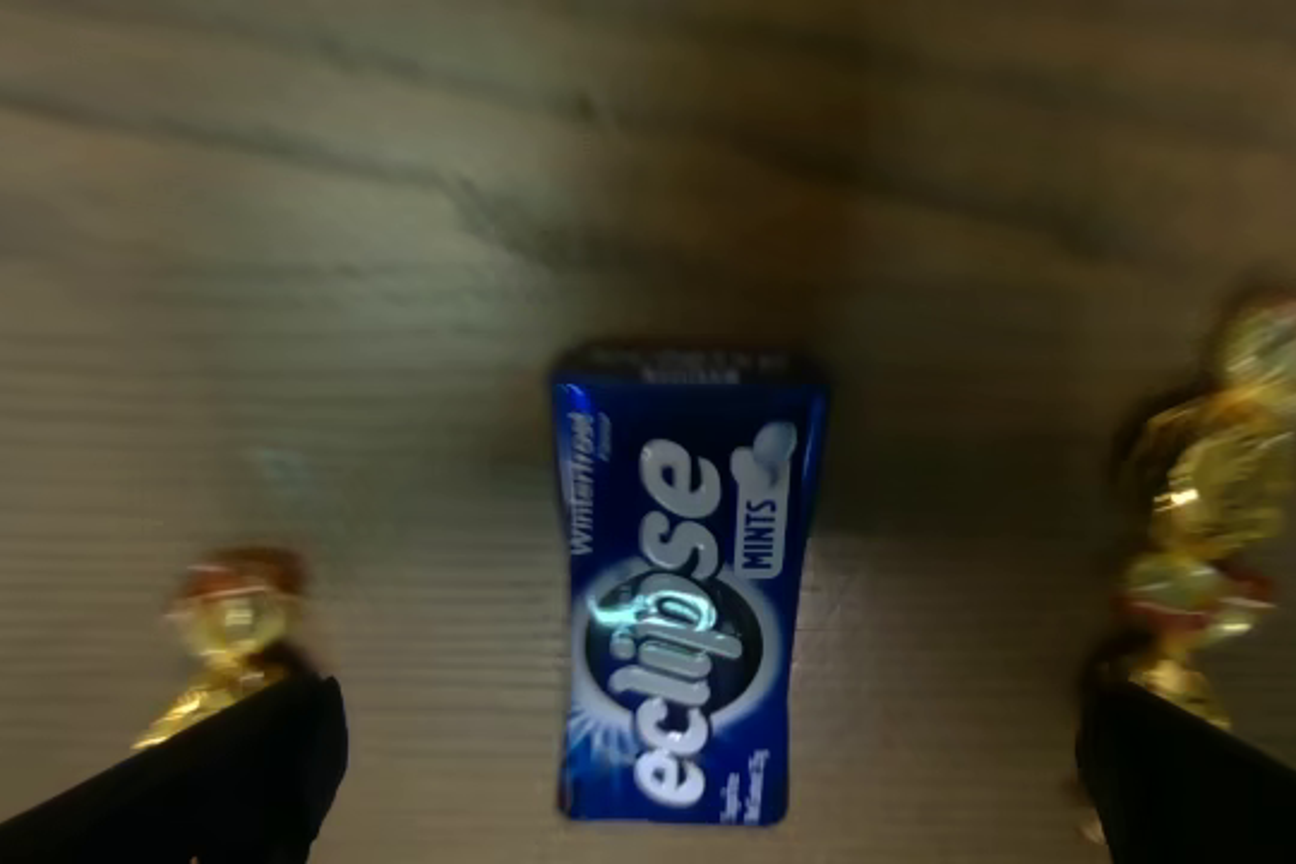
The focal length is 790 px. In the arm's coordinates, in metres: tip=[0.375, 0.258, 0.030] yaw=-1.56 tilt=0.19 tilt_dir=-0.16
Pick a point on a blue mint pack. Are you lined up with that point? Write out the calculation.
Blue mint pack: at (690, 589)
Spot straight below the gripper: (720, 614)
Error right in the image ≈ -0.005 m
Error up in the image ≈ 0.004 m
Image right, in the arm's axes = (cos(yaw), sin(yaw)) = (cos(-1.56), sin(-1.56)) = (0.011, -1.000)
Image up, in the arm's axes = (-sin(yaw), cos(yaw)) = (1.000, 0.011)
Move = error right * image right + error up * image up = -0.005 * (0.011, -1.000) + 0.004 * (1.000, 0.011) = (0.004, 0.005) m
Goal = tip + move = (0.375, 0.258) + (0.004, 0.005) = (0.379, 0.263) m
Distance to move = sqrt(0.004^2 + 0.005^2) = 0.006 m
Lined up (within 0.02 m)? 0.006 < 0.02, so yes
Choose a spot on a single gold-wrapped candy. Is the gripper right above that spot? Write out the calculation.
Single gold-wrapped candy: at (229, 630)
Spot straight below the gripper: (720, 614)
Error right in the image ≈ -0.083 m
Error up in the image ≈ -0.013 m
Image right, in the arm's axes = (cos(yaw), sin(yaw)) = (cos(-1.56), sin(-1.56)) = (0.011, -1.000)
Image up, in the arm's axes = (-sin(yaw), cos(yaw)) = (1.000, 0.011)
Move = error right * image right + error up * image up = -0.083 * (0.011, -1.000) + (-0.013) * (1.000, 0.011) = (-0.014, 0.083) m
Goal = tip + move = (0.375, 0.258) + (-0.014, 0.083) = (0.361, 0.341) m
Distance to move = sqrt((-0.014)^2 + 0.083^2) = 0.084 m
Lined up (within 0.02 m)? 0.084 >= 0.02, so no
